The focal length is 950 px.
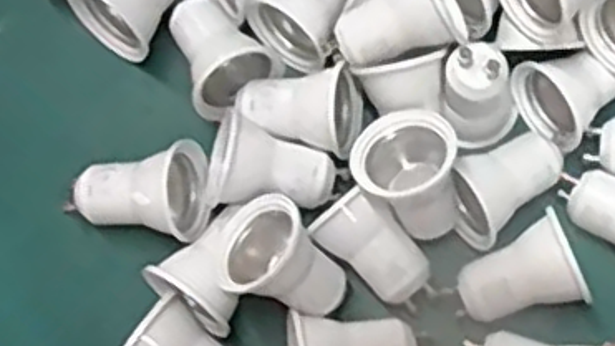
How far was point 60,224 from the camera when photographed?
34.6 centimetres

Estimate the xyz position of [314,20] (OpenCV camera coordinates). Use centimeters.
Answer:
(0.3, -5.3, 33.6)

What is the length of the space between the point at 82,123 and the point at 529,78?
0.163 meters

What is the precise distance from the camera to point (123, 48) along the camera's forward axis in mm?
353

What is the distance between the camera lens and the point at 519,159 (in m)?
0.316

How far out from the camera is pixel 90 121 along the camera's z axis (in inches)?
14.17

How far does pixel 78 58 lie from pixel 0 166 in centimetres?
4.8

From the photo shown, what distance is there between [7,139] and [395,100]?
14.4cm

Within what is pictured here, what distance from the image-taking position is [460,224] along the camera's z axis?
323 millimetres

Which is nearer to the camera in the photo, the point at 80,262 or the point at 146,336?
the point at 146,336

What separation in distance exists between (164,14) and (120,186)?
67mm

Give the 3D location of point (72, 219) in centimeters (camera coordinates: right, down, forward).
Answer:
(-8.1, 1.6, 34.5)

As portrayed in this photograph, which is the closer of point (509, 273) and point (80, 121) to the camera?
point (509, 273)

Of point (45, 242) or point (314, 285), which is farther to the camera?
point (45, 242)

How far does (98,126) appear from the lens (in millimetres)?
358

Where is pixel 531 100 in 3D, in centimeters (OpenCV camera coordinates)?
(8.0, -2.6, 33.5)

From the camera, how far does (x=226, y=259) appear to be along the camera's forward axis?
0.315 m

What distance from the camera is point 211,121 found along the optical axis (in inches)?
13.58

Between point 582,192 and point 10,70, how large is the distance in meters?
0.216

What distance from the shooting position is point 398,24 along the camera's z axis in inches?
12.58

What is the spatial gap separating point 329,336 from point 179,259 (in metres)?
0.057
